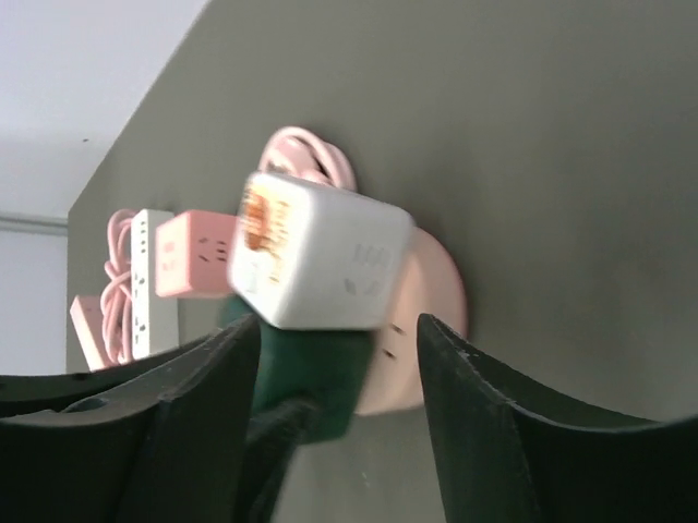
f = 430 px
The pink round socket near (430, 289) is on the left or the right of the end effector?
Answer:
right
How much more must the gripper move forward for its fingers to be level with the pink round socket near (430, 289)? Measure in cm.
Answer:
roughly 3.0 centimetres
